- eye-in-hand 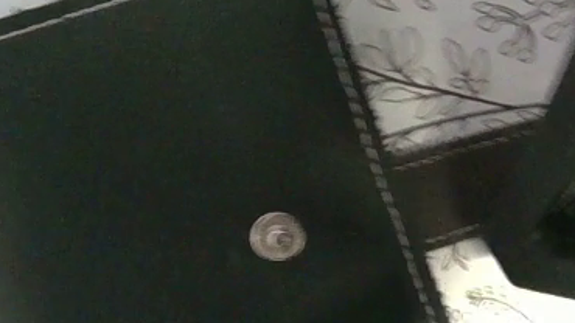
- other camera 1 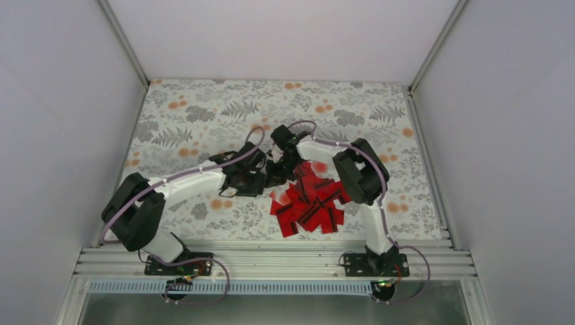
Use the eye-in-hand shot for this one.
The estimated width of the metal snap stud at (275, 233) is 1.1 cm.
